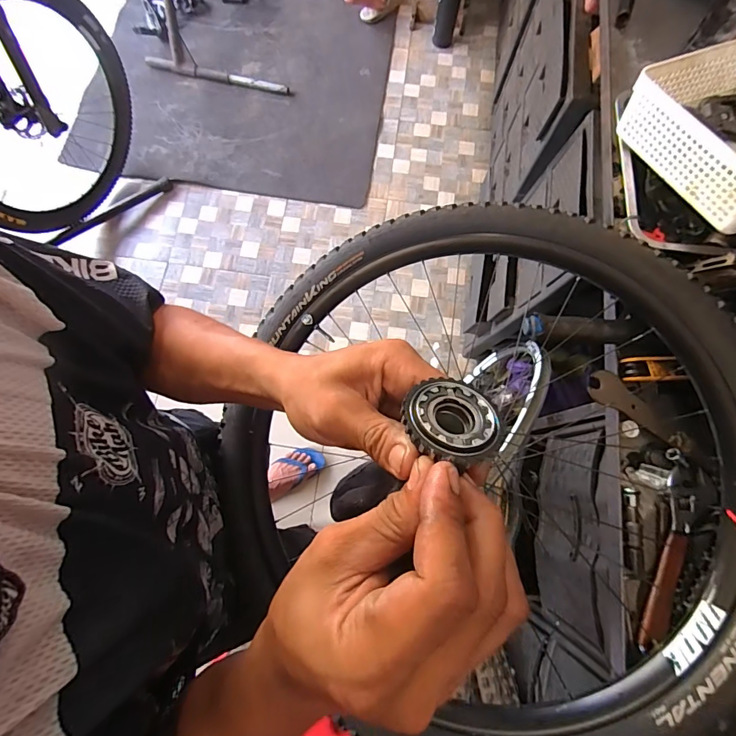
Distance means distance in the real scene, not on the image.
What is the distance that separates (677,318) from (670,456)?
0.620ft

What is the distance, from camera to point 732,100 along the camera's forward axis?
2.023ft

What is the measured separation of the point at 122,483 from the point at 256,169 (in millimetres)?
1623

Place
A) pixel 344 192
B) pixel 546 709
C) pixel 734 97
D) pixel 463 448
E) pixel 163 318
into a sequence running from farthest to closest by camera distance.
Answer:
pixel 344 192, pixel 734 97, pixel 546 709, pixel 163 318, pixel 463 448

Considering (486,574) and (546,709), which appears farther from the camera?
(546,709)

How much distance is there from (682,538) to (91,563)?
0.658 meters

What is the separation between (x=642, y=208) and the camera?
25.15 inches

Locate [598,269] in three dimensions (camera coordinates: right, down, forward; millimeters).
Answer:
(309, -134, 569)

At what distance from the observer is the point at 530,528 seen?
90.1cm

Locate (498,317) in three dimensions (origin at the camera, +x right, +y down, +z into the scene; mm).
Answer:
(356, -142, 1157)

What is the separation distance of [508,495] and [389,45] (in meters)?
1.901

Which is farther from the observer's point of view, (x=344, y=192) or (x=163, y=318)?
(x=344, y=192)

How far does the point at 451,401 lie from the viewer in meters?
0.213

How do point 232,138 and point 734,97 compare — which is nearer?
point 734,97

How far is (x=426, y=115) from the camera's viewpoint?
1.718m

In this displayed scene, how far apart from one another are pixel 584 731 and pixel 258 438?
0.518 meters

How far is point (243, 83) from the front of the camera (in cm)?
170.2

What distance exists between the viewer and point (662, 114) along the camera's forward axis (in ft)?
1.759

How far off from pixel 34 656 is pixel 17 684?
0.012 m

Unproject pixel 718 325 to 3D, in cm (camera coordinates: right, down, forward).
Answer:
(42.2, -5.3, 51.8)

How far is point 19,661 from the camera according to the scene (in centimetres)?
18.8

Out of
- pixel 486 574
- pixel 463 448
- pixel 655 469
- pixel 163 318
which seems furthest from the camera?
pixel 655 469

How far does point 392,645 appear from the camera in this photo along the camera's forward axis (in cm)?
14.9
